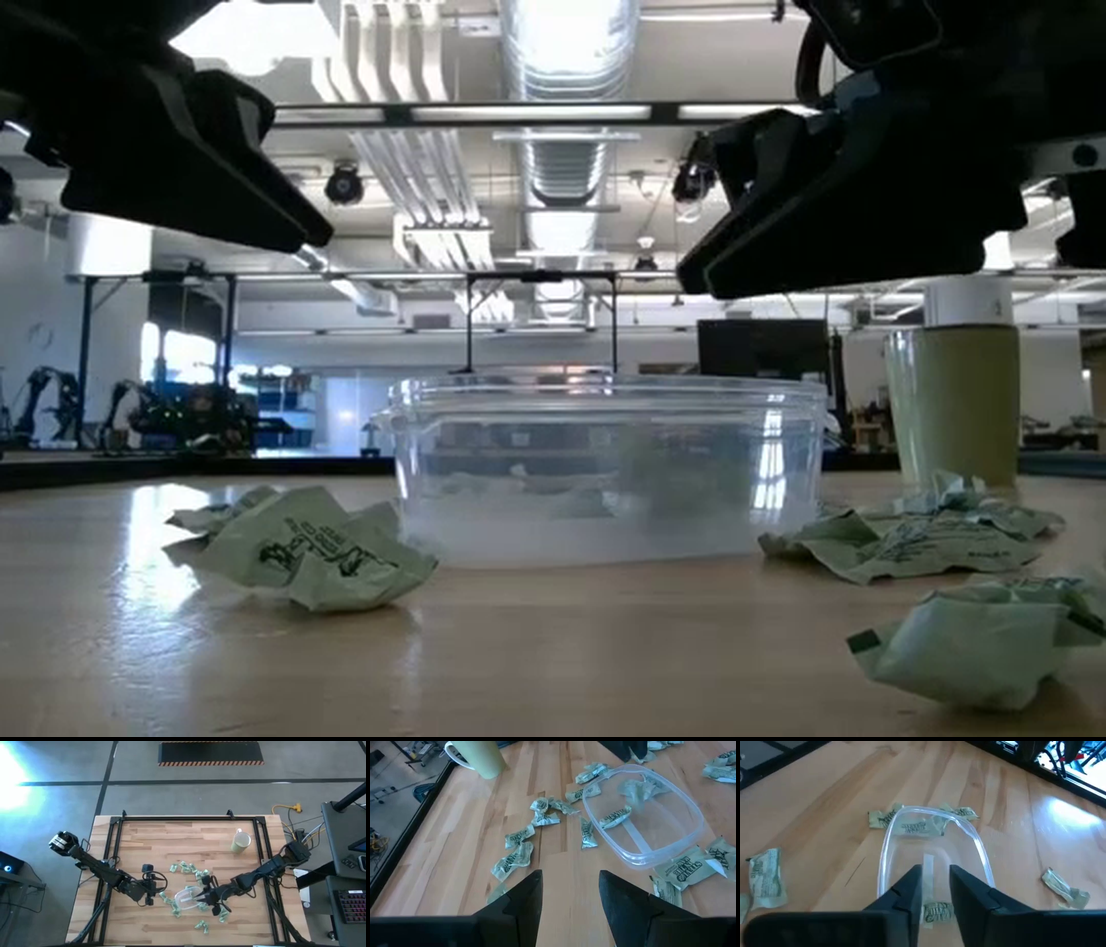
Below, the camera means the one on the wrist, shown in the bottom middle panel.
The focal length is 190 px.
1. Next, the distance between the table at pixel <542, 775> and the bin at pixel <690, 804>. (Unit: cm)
28.1 cm
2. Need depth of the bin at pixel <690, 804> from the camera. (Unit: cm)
23.7 cm
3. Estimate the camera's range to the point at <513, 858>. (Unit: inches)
11.2 in
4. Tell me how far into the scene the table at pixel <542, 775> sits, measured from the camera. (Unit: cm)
40.4 cm
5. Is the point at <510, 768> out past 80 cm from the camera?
No
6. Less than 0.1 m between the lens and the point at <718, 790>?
No
